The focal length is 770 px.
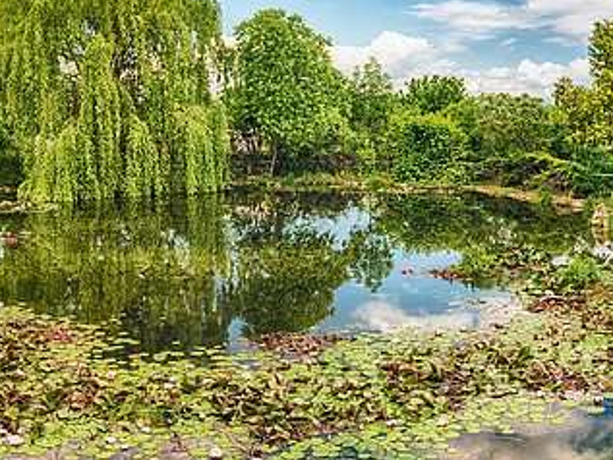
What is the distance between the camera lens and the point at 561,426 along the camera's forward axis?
5525mm

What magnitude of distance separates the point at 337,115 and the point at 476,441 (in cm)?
3366

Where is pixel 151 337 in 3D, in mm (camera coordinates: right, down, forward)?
(-1621, 1121, 7986)

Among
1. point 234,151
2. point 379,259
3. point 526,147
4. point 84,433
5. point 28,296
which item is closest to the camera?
point 84,433

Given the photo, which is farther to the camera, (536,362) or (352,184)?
(352,184)

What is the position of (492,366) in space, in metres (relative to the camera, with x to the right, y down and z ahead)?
(1.64, 1.21, 6.86)

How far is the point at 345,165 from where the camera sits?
39.7 meters

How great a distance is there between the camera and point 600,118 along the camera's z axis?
22699 millimetres

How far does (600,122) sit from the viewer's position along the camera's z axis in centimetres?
2265

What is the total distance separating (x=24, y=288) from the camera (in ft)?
35.1

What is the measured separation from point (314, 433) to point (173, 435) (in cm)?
96

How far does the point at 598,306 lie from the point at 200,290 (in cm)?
511

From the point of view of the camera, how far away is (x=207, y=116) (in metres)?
27.1

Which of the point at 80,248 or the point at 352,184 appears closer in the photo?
the point at 80,248

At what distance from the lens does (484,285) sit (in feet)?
36.3

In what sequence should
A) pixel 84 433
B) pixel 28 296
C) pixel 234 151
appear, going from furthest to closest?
1. pixel 234 151
2. pixel 28 296
3. pixel 84 433

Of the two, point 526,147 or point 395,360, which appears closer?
point 395,360

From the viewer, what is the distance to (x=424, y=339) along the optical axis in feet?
25.7

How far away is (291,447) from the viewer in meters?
5.03

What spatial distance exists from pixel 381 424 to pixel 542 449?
1.08 m

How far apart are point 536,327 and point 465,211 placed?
1436cm

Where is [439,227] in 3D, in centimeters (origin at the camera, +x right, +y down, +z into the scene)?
(317, -7, 1845)

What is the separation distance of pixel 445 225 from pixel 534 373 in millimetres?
12430
